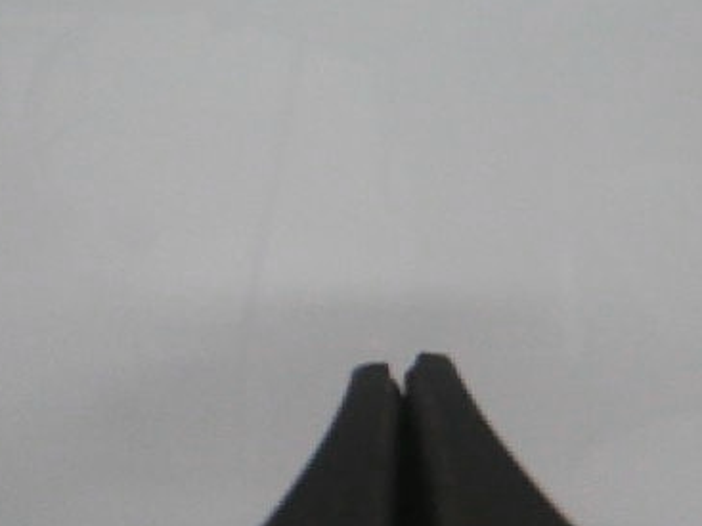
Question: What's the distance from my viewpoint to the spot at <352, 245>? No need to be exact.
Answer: About 22 centimetres

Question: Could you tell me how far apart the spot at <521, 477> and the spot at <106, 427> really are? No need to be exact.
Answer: About 16 centimetres

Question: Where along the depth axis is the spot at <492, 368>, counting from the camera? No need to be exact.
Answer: About 22 centimetres

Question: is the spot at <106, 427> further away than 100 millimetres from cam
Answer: Yes

